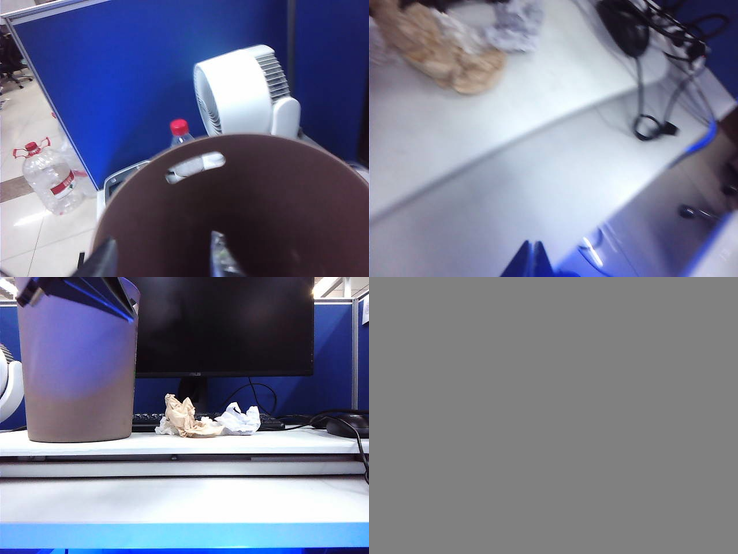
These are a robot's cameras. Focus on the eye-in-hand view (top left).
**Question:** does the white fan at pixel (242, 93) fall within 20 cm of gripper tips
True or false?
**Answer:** False

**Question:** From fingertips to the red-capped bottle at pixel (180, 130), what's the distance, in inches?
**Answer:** 15.7

